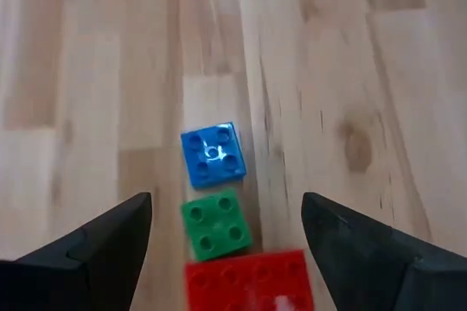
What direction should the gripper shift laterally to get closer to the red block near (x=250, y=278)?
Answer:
right
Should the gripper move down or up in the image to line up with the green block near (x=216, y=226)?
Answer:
down
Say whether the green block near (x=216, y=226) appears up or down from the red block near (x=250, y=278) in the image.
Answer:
up
